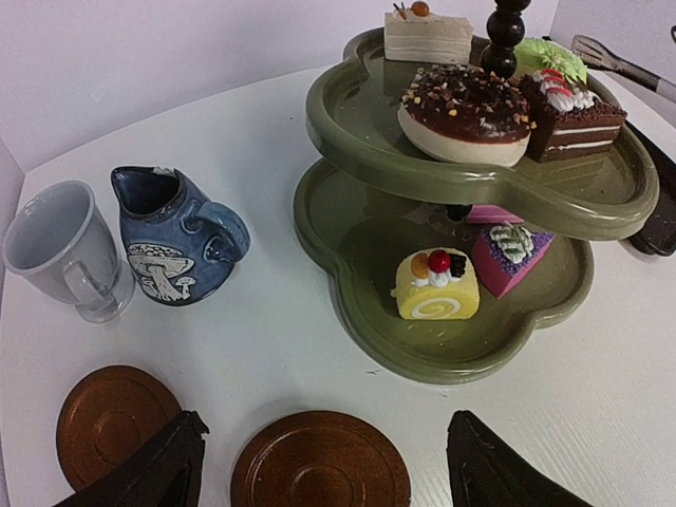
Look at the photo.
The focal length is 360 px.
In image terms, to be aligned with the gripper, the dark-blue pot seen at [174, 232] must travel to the right.
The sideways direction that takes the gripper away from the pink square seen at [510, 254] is left.
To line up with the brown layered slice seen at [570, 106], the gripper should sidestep right.
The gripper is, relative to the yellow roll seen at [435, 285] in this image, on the left.
